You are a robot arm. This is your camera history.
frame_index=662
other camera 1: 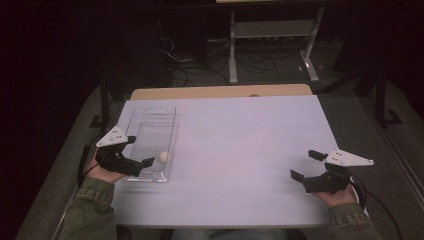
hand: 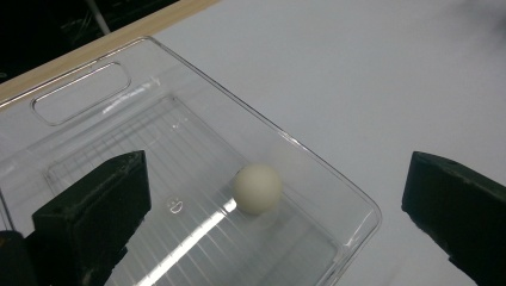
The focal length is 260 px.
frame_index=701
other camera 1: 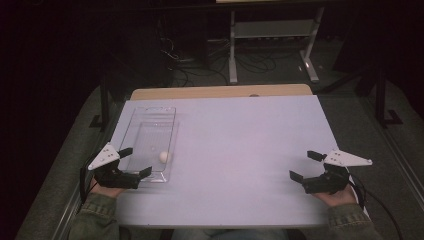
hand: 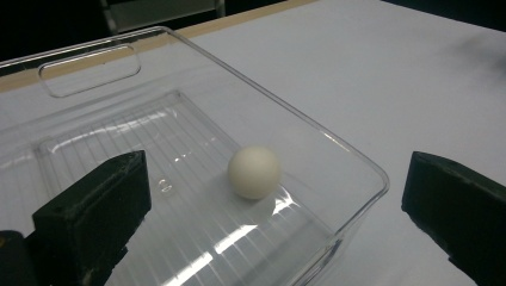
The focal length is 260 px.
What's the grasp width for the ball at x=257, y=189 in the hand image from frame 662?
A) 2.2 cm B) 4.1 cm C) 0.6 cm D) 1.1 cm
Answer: B
